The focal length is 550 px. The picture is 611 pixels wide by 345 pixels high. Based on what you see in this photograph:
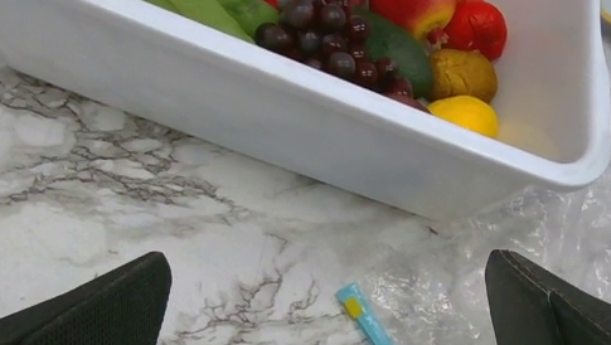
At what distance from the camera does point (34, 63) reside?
37.4 centimetres

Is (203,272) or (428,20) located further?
(428,20)

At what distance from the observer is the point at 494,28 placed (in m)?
0.47

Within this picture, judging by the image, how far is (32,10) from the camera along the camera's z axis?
30.7 centimetres

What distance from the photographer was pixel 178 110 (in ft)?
1.20

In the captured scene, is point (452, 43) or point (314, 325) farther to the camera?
point (452, 43)

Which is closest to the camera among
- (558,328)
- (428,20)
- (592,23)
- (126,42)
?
(558,328)

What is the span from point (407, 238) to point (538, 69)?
168 mm

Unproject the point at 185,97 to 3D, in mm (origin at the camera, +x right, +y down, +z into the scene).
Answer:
(-73, -46, 346)

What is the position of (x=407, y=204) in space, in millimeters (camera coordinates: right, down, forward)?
(78, 25, 410)

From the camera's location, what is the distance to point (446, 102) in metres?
0.43

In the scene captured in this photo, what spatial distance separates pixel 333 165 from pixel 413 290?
0.12 m

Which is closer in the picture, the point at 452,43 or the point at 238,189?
the point at 238,189

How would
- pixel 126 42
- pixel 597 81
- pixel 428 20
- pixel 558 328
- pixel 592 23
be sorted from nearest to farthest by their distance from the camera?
pixel 558 328, pixel 126 42, pixel 597 81, pixel 592 23, pixel 428 20

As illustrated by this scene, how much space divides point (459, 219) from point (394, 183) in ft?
0.23

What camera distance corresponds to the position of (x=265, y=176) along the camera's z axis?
1.365 feet

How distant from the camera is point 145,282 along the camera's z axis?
0.13 metres

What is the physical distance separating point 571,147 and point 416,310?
0.16m

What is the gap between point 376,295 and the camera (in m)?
0.40

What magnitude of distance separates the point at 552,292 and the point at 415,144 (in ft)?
0.69

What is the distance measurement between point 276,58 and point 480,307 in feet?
0.85

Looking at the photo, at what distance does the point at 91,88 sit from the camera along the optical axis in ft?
1.25

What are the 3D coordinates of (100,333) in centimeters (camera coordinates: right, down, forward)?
(-4.0, 3.2, 10.9)
